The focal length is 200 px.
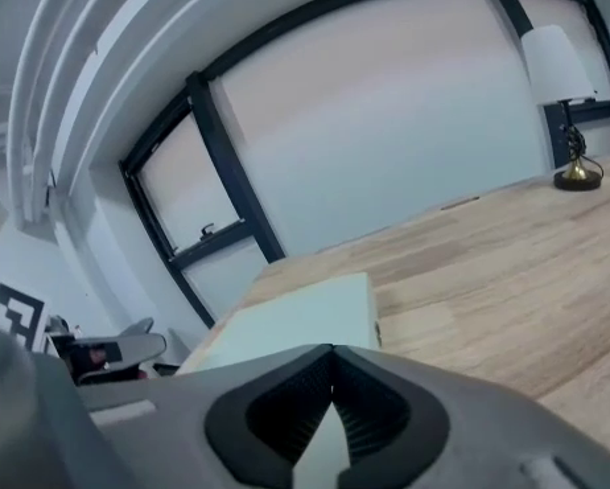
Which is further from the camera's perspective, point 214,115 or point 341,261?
point 214,115

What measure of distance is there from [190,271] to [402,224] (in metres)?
1.43

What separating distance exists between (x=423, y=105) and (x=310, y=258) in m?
0.77

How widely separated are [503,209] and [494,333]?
0.33m

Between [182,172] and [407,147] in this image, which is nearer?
[407,147]

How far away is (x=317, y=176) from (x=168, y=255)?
120.3 centimetres

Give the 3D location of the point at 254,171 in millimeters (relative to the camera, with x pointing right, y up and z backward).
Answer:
(-262, 368, -986)

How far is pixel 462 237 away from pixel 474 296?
167 millimetres

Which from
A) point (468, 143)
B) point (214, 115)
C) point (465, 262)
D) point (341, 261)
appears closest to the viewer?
point (465, 262)

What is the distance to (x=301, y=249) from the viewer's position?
3.501 feet

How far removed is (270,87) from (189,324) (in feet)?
5.21

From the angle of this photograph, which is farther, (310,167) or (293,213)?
(293,213)

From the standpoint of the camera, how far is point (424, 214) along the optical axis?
48.2 cm

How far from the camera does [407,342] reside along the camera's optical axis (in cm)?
18.3

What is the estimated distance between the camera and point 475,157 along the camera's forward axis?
2.076 ft

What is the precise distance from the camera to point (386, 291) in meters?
0.28

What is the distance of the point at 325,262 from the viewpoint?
0.50 meters

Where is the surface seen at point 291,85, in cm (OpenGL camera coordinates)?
(-8.5, 71.7, -77.7)

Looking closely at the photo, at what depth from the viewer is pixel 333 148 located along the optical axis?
0.83 metres

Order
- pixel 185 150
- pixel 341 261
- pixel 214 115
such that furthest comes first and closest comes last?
pixel 185 150 → pixel 214 115 → pixel 341 261

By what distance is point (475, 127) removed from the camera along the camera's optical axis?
1.927ft

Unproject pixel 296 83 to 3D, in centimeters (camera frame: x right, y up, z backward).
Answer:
(-6.2, 71.8, -76.9)

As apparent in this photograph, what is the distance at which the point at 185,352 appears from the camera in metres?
1.34
